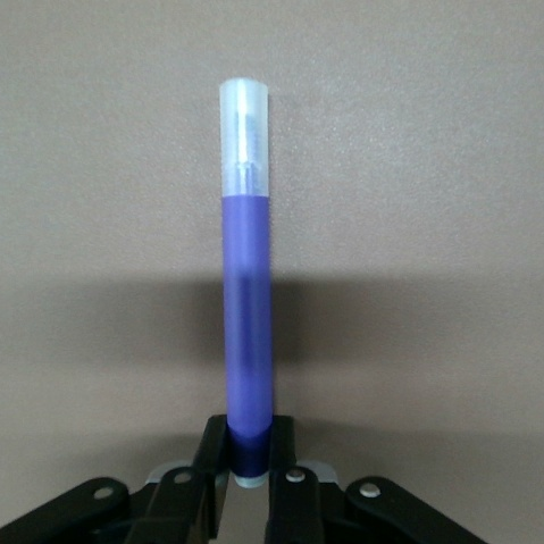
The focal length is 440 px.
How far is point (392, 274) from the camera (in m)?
0.145
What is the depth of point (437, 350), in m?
0.147
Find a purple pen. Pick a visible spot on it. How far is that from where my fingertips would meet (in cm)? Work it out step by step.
Where the fingertips would meet: pixel (248, 443), depth ≈ 16.4 cm
Purple pen: pixel (243, 97), depth ≈ 12.8 cm
Ahead = object depth - fingertip depth = 12.8 - 16.4 = -3.6 cm
Right of the fingertips ≈ 0.1 cm
Down from the fingertips ≈ -11.5 cm
Total distance = √(ahead² + right² + down²) = √((-3.6)² + 0.1² + (-11.5)²) = 12.1 cm
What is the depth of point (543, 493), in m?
0.151
